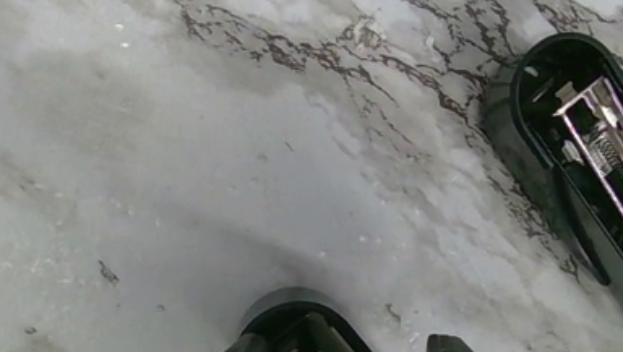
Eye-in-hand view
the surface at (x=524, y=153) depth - 172 mm
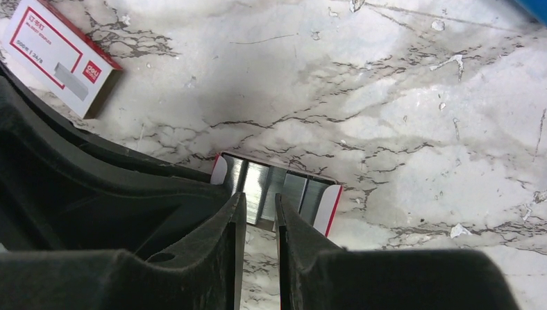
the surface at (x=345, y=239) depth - 177 mm
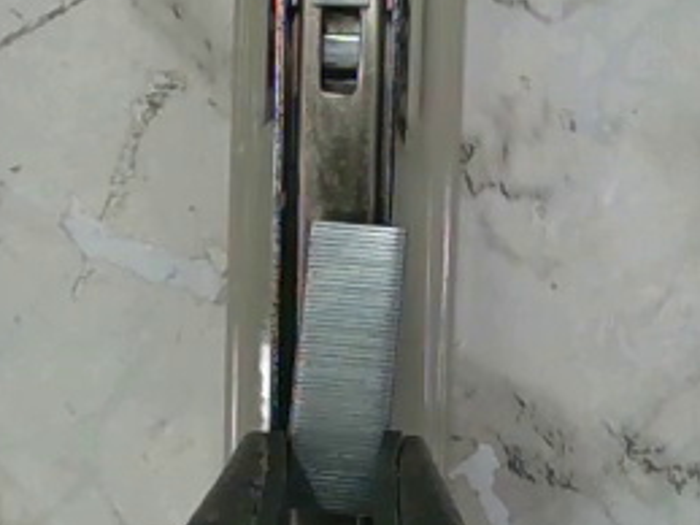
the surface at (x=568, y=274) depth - 180 mm
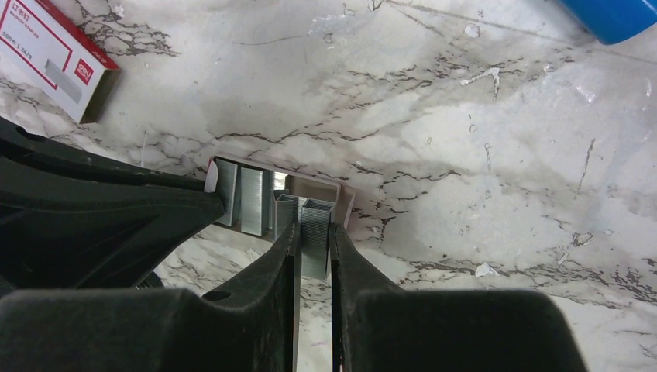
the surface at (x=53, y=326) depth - 31 mm
